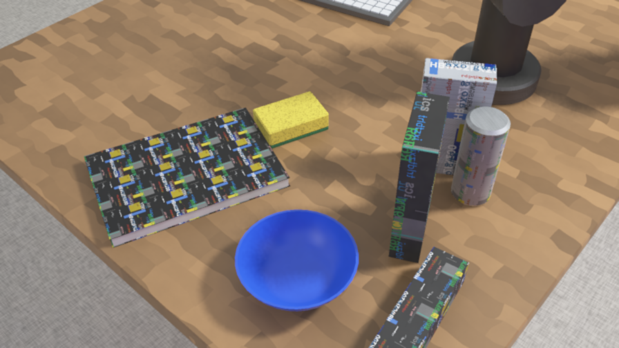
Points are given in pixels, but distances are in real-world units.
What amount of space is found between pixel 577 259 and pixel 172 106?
4.432 ft

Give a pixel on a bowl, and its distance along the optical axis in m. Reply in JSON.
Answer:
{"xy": [296, 259], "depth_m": 0.773}

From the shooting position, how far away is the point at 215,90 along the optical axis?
3.351 feet

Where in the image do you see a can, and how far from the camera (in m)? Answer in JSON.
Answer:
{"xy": [479, 155], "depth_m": 0.767}

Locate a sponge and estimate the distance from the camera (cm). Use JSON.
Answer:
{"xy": [291, 119], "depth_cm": 91.8}

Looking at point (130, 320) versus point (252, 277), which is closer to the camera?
point (252, 277)

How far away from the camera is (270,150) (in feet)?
2.934

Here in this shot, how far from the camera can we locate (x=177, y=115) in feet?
3.211

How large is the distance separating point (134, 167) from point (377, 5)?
56.4 centimetres

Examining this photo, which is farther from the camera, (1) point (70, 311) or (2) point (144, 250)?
(1) point (70, 311)

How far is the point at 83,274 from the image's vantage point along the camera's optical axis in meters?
1.817

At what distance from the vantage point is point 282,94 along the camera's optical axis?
3.321 ft

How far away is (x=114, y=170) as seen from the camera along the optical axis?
2.853ft

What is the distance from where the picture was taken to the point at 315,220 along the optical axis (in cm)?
77.9

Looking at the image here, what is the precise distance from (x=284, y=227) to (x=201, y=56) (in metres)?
0.441

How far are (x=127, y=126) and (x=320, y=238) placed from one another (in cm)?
38.0

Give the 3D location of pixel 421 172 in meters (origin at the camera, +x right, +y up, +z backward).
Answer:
(0.119, 0.001, -0.663)

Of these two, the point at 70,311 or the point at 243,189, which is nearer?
the point at 243,189

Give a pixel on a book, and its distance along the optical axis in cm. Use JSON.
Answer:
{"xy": [183, 175], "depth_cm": 86.1}

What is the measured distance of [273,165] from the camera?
0.872 meters

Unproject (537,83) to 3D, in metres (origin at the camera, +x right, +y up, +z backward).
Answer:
(0.365, 0.144, -0.999)
